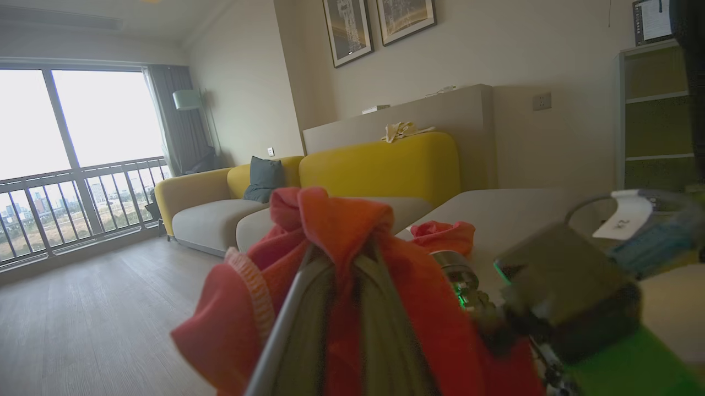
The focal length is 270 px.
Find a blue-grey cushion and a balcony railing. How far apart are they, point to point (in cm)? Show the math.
Blue-grey cushion: pixel (267, 176), depth ≈ 203.1 cm
Balcony railing: pixel (72, 207), depth ≈ 261.0 cm
Difference in the image plane ≈ 220.8 cm
Depth difference = 261.0 - 203.1 = 57.9 cm
Distance = sqrt(difference in the image plane^2 + depth difference^2) = sqrt(220.8^2 + 57.9^2) = 228.3 cm
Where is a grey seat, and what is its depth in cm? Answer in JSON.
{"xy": [204, 223], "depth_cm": 189.1}
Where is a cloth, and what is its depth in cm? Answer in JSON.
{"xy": [400, 130], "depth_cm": 149.5}
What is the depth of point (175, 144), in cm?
314.3
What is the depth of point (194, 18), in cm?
272.9
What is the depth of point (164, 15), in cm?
257.3
